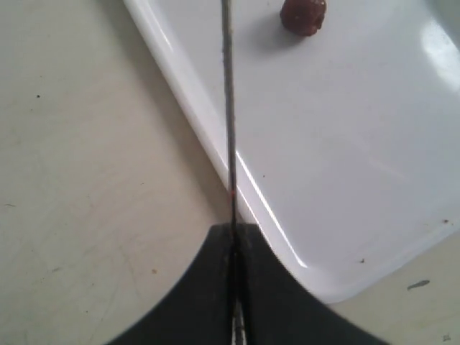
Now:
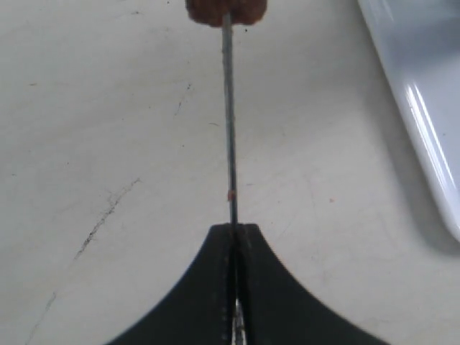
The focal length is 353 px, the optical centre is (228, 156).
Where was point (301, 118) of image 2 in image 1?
[110, 183]
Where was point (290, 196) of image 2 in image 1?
[105, 275]
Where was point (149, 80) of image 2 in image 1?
out of view
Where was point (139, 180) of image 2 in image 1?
out of view
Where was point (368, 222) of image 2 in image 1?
hidden
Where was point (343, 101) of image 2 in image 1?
[154, 158]
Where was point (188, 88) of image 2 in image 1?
out of view
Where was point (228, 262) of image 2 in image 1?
on the gripper
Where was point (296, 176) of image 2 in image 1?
[111, 250]
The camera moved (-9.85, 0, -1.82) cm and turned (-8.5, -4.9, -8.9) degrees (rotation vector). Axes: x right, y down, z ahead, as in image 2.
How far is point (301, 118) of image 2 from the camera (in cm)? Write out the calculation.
Match in image 1: (110, 183)
Lens distortion: small
Without the rotation = (110, 183) rotated by (8.5, 4.9, 8.9) degrees = (144, 115)
Disparity in x = 144 - 301 = -157 px
Pixels from centre = 144 - 228 = -84 px
Depth = (focal length · move right - pixels from centre · move ahead) / disparity = (353 · (-9.85) - (-84) · (-1.82)) / (-157) = (-3477.05 - 152.88) / (-157) = -3629.93 / (-157) = 23.1 cm
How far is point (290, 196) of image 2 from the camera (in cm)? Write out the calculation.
Match in image 1: (105, 275)
Lens distortion: small
Without the rotation = (105, 275) rotated by (8.5, 4.9, 8.9) degrees = (130, 200)
Disparity in x = 130 - 290 = -160 px
Pixels from centre = 130 - 228 = -98 px
Depth = (focal length · move right - pixels from centre · move ahead) / disparity = (353 · (-9.85) - (-98) · (-1.82)) / (-160) = (-3477.05 - 178.36) / (-160) = -3655.41 / (-160) = 22.8 cm
